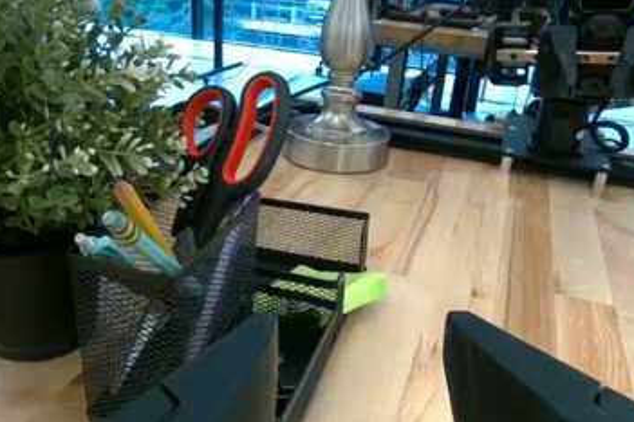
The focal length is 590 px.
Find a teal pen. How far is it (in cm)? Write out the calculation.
Pixel: (130, 237)
Opposite edges: (106, 215), (173, 275)
Apparent size = sqrt((173 - 106)^2 + (275 - 215)^2) = 90 px
True size: about 3.9 cm
Depth = focal length * true size / apparent size = 590 * 3.9 / 90 = 25.6 cm
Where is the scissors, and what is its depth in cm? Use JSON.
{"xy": [230, 186], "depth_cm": 31.2}
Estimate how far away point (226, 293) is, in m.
0.313
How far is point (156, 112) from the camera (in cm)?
27.9
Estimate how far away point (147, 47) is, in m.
0.275
